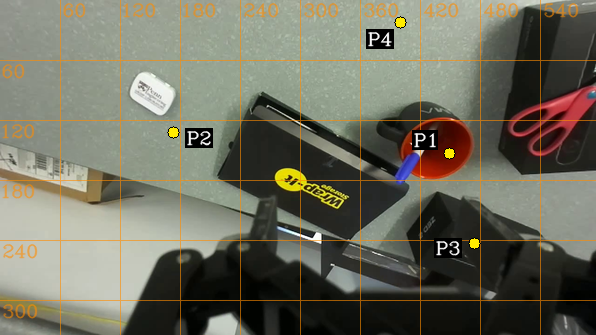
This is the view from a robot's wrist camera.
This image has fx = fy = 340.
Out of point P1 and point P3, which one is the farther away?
For point P1 versus point P3, the deeper object is point P1.

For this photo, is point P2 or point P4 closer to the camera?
From the camera's viewpoint, the closer of point P2 and point P4 is point P4.

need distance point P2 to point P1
The Euclidean distance from point P2 to point P1 measures 16.5in.

